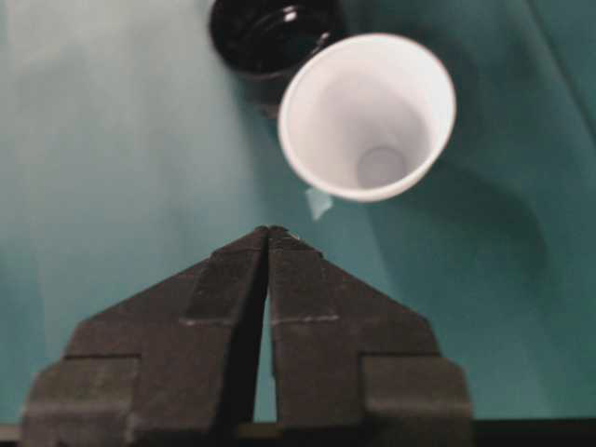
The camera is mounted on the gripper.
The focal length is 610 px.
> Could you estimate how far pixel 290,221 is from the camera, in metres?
The depth is 0.346 metres.
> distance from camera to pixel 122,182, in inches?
14.9 inches or so.
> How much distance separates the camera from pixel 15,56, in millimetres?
I'd say 426 millimetres.
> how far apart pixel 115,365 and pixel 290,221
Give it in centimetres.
27.1 centimetres
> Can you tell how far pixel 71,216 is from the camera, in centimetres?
Estimated at 38.1 centimetres.
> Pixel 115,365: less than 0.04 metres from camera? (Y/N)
N
